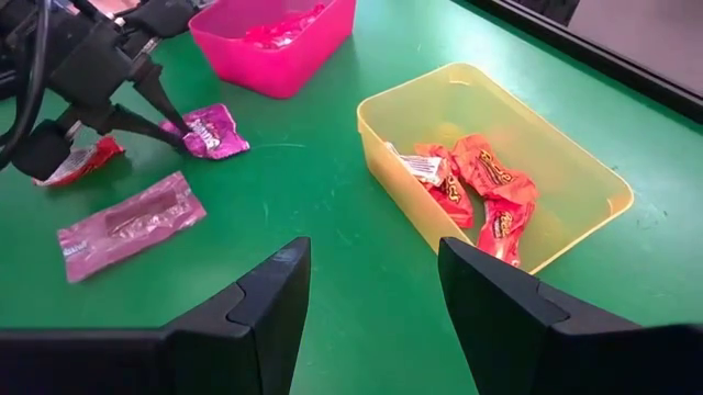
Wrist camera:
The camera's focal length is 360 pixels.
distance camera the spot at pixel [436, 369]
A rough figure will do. 24 centimeters, roughly.
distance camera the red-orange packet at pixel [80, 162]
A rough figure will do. 34 centimeters, roughly.
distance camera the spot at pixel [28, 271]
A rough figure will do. 29 centimeters, roughly.
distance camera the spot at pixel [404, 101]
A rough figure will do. 32 centimeters, roughly.
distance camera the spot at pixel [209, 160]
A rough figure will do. 35 centimeters, roughly.
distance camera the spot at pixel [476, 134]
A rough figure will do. 34 centimeters, roughly.
